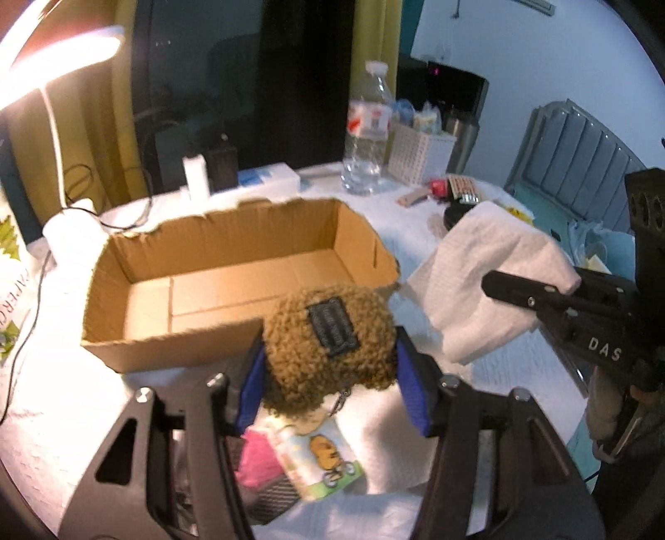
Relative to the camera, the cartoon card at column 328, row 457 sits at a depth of 0.124 meters.
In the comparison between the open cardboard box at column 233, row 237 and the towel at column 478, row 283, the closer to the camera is the towel.
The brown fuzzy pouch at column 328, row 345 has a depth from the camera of 0.098 meters.
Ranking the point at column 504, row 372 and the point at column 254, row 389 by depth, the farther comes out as the point at column 504, row 372.
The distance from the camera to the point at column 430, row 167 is 0.444 meters.
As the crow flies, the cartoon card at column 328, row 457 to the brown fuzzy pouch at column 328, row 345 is 0.088 meters.
